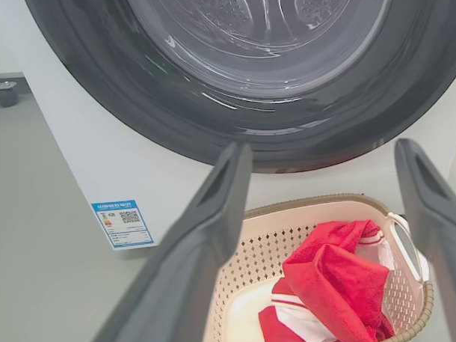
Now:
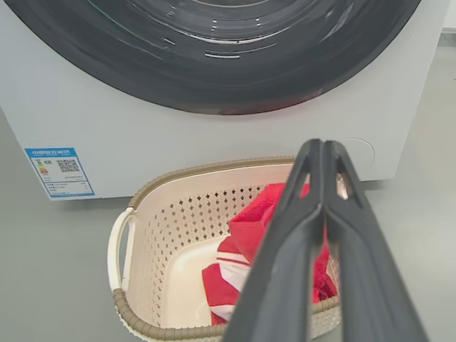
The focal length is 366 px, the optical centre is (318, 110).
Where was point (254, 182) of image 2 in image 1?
[303, 222]
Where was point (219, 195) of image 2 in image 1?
[270, 237]
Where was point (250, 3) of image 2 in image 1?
[286, 51]
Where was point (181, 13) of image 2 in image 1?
[225, 67]
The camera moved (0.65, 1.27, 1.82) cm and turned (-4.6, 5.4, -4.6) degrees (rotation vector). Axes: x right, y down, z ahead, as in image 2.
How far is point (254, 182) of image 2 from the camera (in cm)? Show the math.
Match in image 1: (303, 222)
Lens distortion: small
With the camera's turn undone = (303, 222) rotated by (4.6, -5.4, 4.6) degrees = (261, 189)
Disparity in x = 261 - 254 = 7 px, too small to triangulate
Depth ≈ 53.6 cm
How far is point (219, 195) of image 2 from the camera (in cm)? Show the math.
Match in image 1: (270, 237)
Lens distortion: small
With the camera's turn undone = (270, 237) rotated by (4.6, -5.4, 4.6) degrees = (227, 201)
Disparity in x = 227 - 219 = 8 px, too small to triangulate
Depth ≈ 52.7 cm
